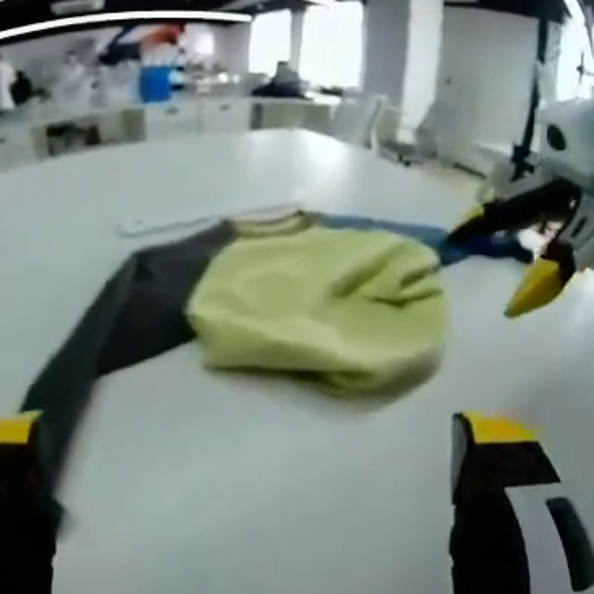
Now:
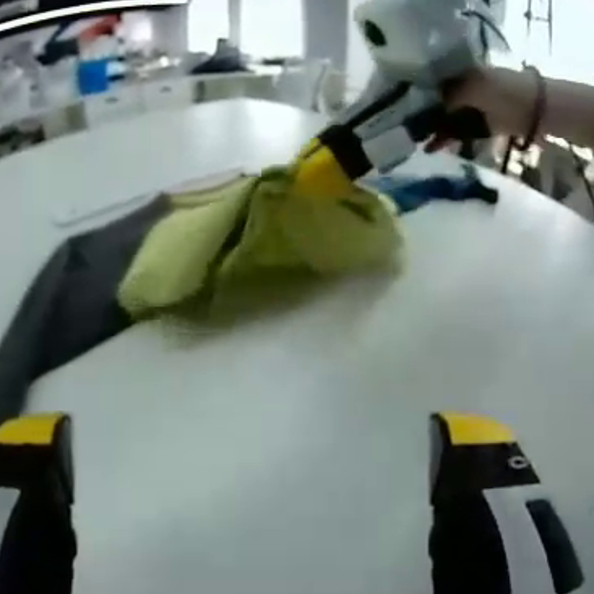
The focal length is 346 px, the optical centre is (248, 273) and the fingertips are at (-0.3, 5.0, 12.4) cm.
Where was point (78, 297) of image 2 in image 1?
[144, 309]
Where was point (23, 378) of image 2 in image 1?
[86, 379]
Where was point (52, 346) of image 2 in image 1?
[116, 352]
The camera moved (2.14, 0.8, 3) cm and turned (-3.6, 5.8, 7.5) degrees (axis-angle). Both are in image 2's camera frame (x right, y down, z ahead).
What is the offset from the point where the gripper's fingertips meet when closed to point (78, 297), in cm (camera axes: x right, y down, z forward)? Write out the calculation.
In image 1: (144, 309)
Lens distortion: too large to triangulate
Depth by eye ≈ 26.5 cm
Right of the camera ≈ -14.2 cm
Down from the camera ≈ 2.0 cm
Offset = (right, down, depth) − fingertips = (-14.2, 2.0, 26.5) − (-0.3, 5.0, 12.4) = (-13.9, -3.0, 14.1) cm
If I closed now, would that point be between the fingertips? no
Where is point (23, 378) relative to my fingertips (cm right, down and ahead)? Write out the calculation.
In image 1: (86, 379)
Lens distortion: too large to triangulate
Depth by eye ≈ 19.2 cm
Right of the camera ≈ -15.4 cm
Down from the camera ≈ 7.2 cm
Offset = (right, down, depth) − fingertips = (-15.4, 7.2, 19.2) − (-0.3, 5.0, 12.4) = (-15.1, 2.2, 6.8) cm
If I closed now, would that point be between the fingertips? no
